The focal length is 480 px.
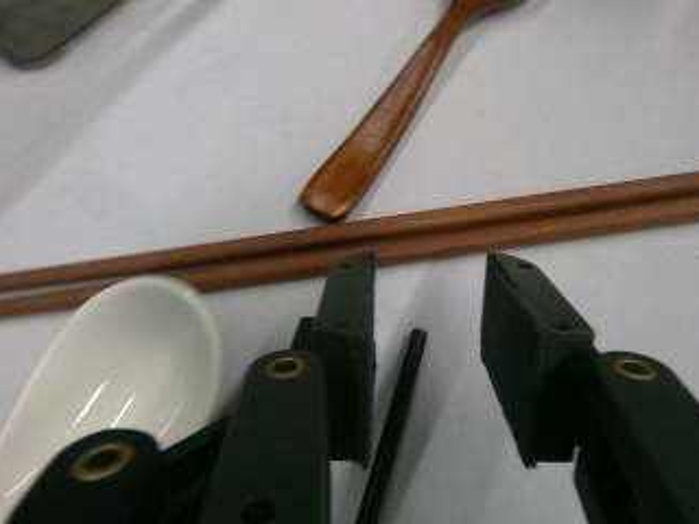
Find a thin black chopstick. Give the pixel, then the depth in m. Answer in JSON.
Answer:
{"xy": [394, 429], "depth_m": 0.120}

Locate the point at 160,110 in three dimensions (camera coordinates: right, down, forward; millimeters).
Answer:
(-65, -53, 170)

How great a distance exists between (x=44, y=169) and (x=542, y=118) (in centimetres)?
17.0

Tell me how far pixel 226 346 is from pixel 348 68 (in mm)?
113

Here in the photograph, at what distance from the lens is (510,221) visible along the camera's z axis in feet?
0.474

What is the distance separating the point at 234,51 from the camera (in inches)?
7.23

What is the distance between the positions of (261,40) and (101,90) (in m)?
0.060

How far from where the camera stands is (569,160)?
0.162m

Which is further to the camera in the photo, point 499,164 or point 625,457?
point 499,164

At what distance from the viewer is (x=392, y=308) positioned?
13.6 cm

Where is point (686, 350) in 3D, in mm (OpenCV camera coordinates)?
(99, 26, 131)

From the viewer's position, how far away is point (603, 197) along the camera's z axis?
0.482 ft

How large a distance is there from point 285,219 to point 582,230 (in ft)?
0.305

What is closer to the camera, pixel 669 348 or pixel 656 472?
pixel 656 472

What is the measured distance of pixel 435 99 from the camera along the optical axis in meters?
0.174

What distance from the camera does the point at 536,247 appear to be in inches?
5.74

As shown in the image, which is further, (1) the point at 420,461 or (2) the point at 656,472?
(1) the point at 420,461

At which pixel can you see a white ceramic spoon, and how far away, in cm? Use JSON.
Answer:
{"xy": [132, 365], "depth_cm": 11.3}

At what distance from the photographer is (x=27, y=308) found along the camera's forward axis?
133mm
